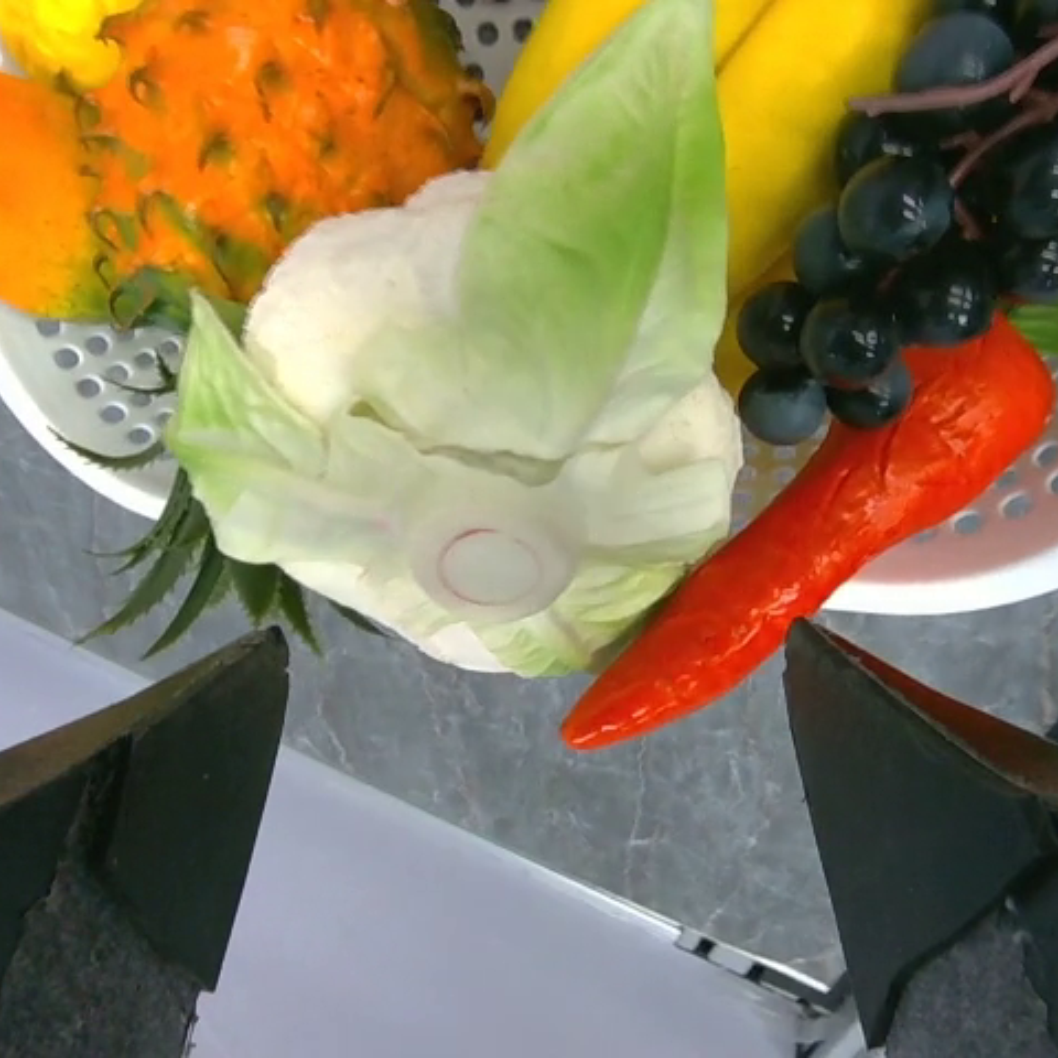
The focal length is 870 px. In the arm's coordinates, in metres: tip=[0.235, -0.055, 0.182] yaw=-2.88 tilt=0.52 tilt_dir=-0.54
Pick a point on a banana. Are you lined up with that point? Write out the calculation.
Banana: pixel (796, 91)
Going straight down, the gripper lands at: (572, 583)
Offset right in the picture ≈ 0.023 m
Offset up in the picture ≈ 0.082 m
Picture right, in the arm's axes = (cos(yaw), sin(yaw)) = (cos(-2.88), sin(-2.88)) = (-0.966, -0.259)
Picture up, in the arm's axes = (-sin(yaw), cos(yaw)) = (0.259, -0.966)
Move = offset right * picture right + offset up * picture up = 0.023 * (-0.966, -0.259) + 0.082 * (0.259, -0.966) = (-0.001, -0.085) m
Target = tip + move = (0.235, -0.055) + (-0.001, -0.085) = (0.234, -0.140) m
Length of the move = sqrt((-0.001)^2 + (-0.085)^2) = 0.085 m
Lined up (within 0.02 m)? 0.085 >= 0.02, so no
